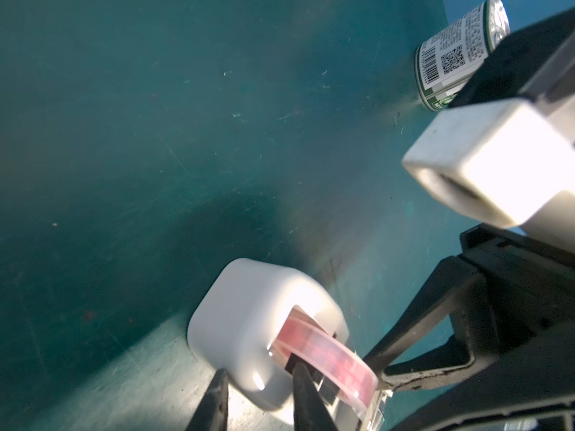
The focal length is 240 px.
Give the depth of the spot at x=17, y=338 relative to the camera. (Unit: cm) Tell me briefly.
Measured from the camera, the spot at x=17, y=338 is 7.5 cm away.
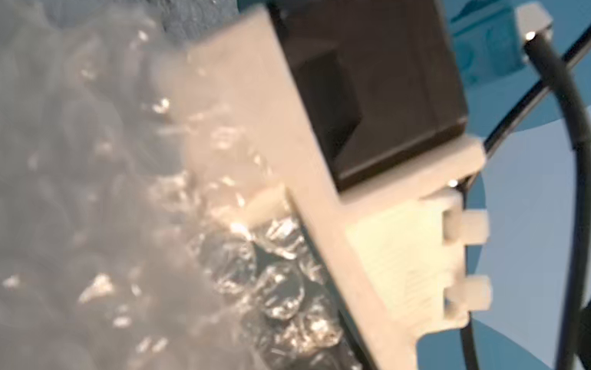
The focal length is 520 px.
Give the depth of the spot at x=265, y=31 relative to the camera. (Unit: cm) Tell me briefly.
Measured from the camera, the spot at x=265, y=31 is 6.9 cm away.
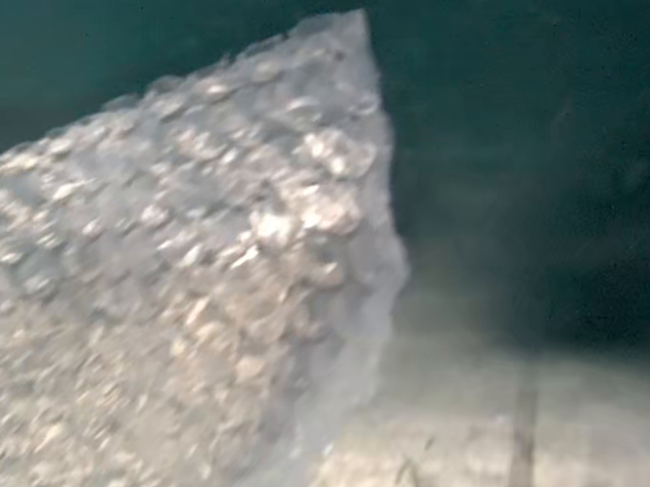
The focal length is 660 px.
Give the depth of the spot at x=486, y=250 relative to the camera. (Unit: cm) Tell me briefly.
Measured from the camera, the spot at x=486, y=250 is 12.2 cm away.
